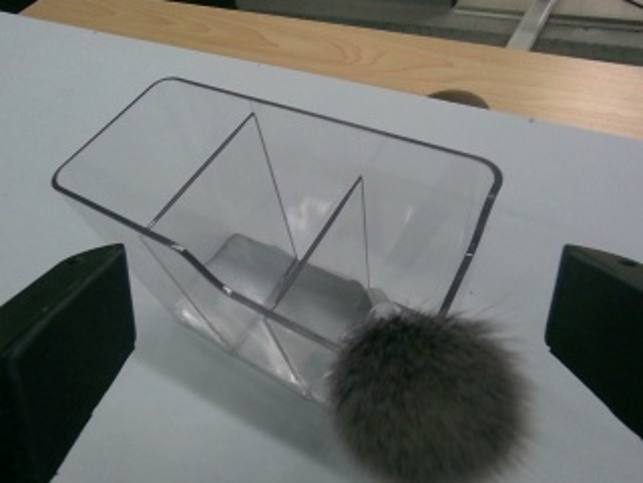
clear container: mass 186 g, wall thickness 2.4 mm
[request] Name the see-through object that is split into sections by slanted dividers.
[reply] It is a clear plastic organizer with compartments.
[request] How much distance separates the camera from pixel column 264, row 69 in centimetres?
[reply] About 33.8 cm.
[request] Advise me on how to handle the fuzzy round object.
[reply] Grip it gently so its soft fibres aren't crushed or pulled out.
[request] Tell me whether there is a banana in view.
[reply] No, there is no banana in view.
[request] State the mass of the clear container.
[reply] 186 g
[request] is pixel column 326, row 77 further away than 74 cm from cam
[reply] No
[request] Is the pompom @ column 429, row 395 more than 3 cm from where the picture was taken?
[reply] Yes
